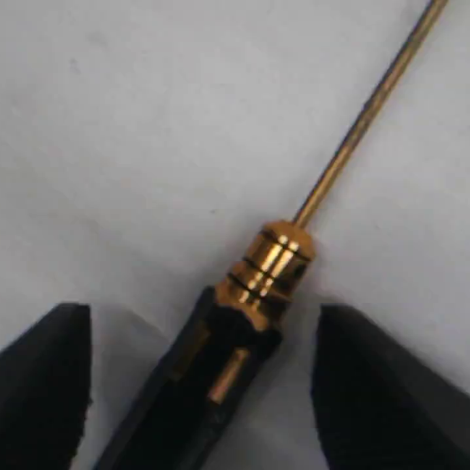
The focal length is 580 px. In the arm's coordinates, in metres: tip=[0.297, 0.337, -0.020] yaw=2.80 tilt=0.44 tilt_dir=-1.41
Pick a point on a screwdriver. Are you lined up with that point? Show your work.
Screwdriver: at (262, 275)
Where the gripper would land: (205, 348)
Gap right in the image ≈ 0.012 m
Gap up in the image ≈ 0.016 m
Image right, in the arm's axes = (cos(yaw), sin(yaw)) = (cos(2.80), sin(2.80)) = (-0.942, 0.335)
Image up, in the arm's axes = (-sin(yaw), cos(yaw)) = (-0.335, -0.942)
Move = gap right × image right + gap up × image up = 0.012 × (-0.942, 0.335) + 0.016 × (-0.335, -0.942) = (-0.017, -0.011) m
Target = tip + move = (0.297, 0.337) + (-0.017, -0.011) = (0.280, 0.326) m
Length of the move = √((-0.017)² + (-0.011)²) = 0.02025 m
Lined up (within 0.02 m)? 0.02025 ≥ 0.02, so no
